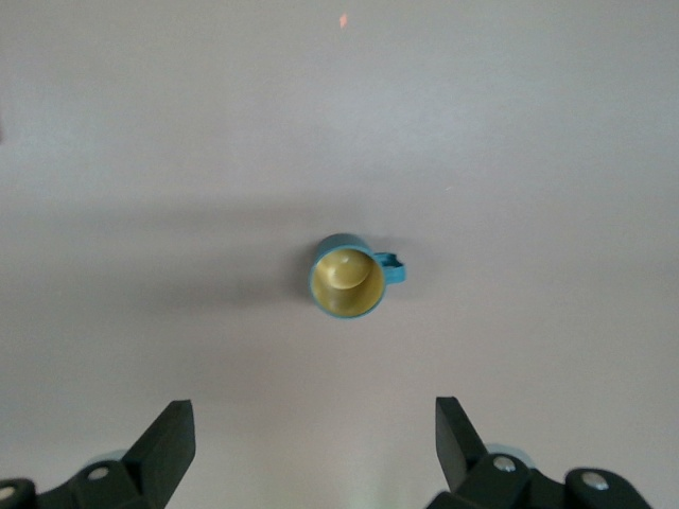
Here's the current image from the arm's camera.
How far ahead, along the approach direction, is the cup at x=350, y=276 from the gripper fingers? No need to be exact. -> Along the tool axis, the cup at x=350, y=276 sits beyond the tool tip by 34 cm.
Does the cup at x=350, y=276 appear on the left or right relative to the tool tip? -> With respect to the fingers, the cup at x=350, y=276 is located on the right.
